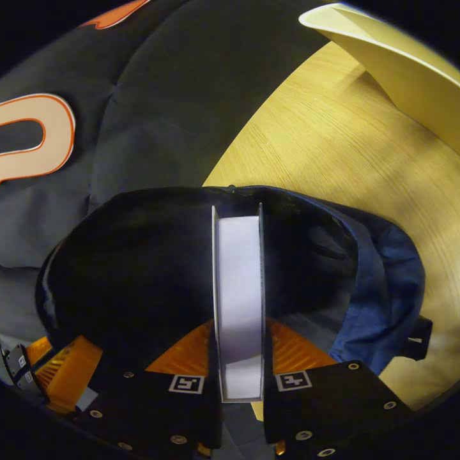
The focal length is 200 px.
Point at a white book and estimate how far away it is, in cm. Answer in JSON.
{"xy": [237, 230], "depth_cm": 14.0}
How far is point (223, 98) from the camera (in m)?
0.36
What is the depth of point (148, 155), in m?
0.39
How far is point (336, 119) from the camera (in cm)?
25.5
